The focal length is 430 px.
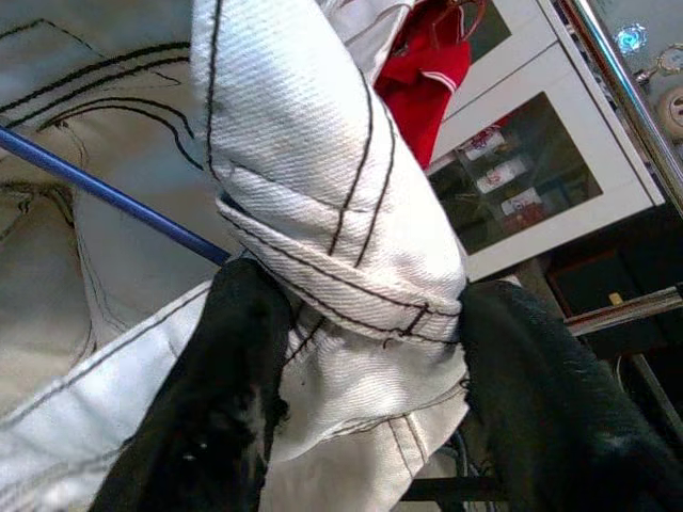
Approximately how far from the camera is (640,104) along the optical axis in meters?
0.358

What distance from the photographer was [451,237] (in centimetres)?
8.4

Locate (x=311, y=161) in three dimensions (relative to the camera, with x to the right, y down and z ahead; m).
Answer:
(-0.004, -0.013, 0.067)

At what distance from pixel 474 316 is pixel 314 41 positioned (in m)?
0.055

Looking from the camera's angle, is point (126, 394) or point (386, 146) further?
point (126, 394)

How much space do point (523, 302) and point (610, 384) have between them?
19 mm

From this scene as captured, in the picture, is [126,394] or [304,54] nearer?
[304,54]

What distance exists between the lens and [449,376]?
0.107 m

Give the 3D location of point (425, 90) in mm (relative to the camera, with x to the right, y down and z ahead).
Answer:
(77, -142, 386)

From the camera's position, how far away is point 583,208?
2.867 feet

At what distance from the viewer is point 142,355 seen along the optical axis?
3.76 inches

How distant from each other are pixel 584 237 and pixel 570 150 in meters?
0.182

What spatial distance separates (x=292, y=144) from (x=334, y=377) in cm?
4.8

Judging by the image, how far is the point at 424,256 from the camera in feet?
0.261

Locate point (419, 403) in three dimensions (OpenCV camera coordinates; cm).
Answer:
(2.1, 4.1, 11.3)

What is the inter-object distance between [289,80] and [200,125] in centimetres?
1.6

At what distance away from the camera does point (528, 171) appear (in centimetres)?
90.2

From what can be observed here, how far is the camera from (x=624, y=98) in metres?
0.366

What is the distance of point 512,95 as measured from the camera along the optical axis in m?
0.860

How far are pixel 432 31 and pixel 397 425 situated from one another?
0.458 metres

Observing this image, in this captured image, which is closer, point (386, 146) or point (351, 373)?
point (386, 146)
